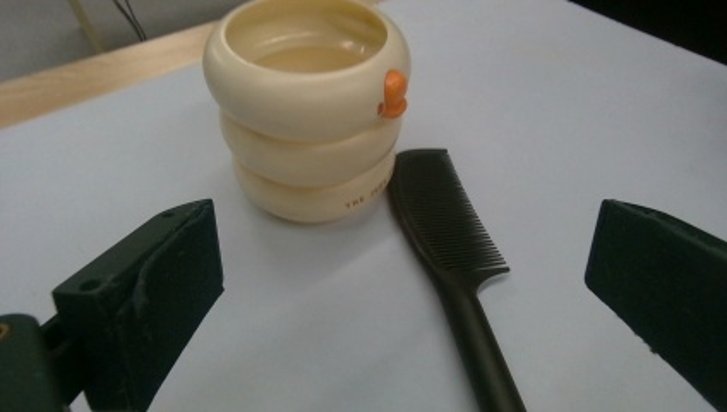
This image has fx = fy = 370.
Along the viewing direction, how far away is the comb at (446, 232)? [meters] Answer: 0.224 m.
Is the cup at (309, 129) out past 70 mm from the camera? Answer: Yes.
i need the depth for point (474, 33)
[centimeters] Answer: 38.5 cm.
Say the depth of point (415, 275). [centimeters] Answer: 21.2 cm.
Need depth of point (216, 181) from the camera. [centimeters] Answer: 24.7 cm.
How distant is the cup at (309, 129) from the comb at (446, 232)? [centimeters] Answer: 10.6 cm.
